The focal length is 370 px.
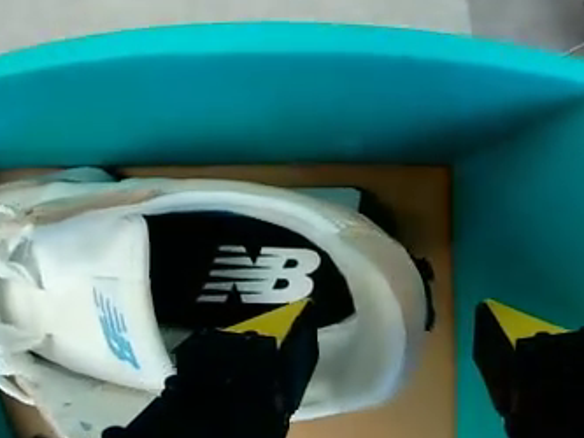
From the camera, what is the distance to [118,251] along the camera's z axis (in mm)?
107

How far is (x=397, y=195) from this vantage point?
204 millimetres

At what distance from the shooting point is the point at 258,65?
8.1 centimetres

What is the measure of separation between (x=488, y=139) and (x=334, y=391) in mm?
120

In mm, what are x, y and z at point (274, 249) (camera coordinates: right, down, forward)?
(-8, 13, 155)

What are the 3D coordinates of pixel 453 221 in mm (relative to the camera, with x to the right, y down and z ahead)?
(93, 3, 200)

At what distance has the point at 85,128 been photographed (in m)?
0.130

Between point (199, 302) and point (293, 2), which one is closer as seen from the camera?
point (199, 302)

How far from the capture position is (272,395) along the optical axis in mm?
81

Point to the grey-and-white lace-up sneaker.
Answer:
(76, 282)

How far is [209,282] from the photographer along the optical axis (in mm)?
163

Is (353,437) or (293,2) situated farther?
(293,2)

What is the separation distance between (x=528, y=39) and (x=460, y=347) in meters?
1.295

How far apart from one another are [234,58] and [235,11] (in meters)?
1.120

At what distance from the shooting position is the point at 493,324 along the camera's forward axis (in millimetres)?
86

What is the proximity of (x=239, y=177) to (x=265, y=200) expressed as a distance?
94 mm

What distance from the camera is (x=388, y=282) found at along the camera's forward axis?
0.098 m

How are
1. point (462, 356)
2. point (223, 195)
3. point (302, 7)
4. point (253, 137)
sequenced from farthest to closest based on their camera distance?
1. point (302, 7)
2. point (462, 356)
3. point (253, 137)
4. point (223, 195)
